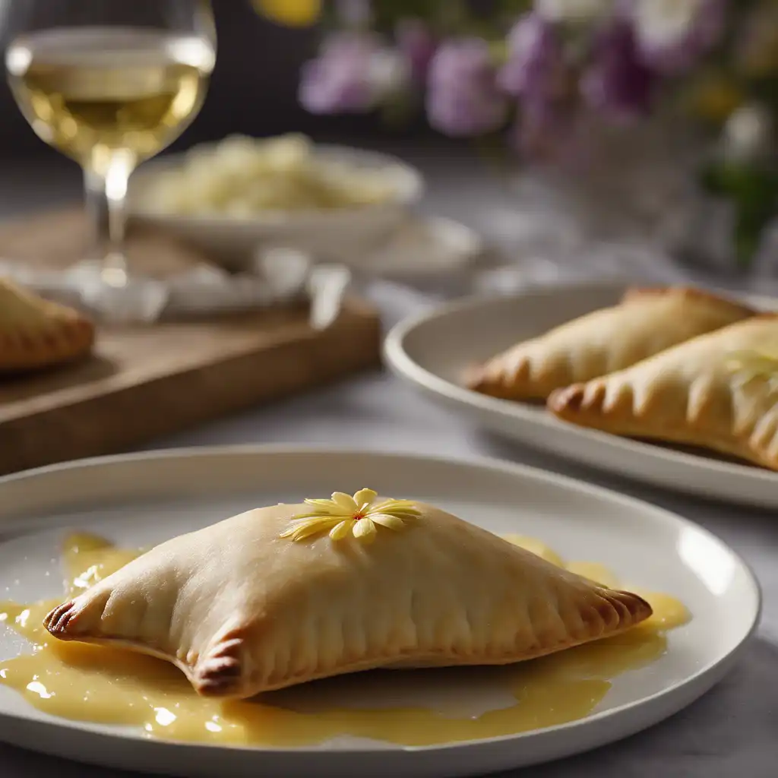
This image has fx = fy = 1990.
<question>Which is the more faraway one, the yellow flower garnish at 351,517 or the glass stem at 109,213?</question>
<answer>glass stem</answer>
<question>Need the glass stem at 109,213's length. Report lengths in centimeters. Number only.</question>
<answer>6.4</answer>
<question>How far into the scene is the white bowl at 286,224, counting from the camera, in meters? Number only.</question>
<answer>1.054</answer>
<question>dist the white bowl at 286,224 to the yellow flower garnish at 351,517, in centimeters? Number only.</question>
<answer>46.9</answer>
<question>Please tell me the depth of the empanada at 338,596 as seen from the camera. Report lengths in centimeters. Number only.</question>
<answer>58.2</answer>
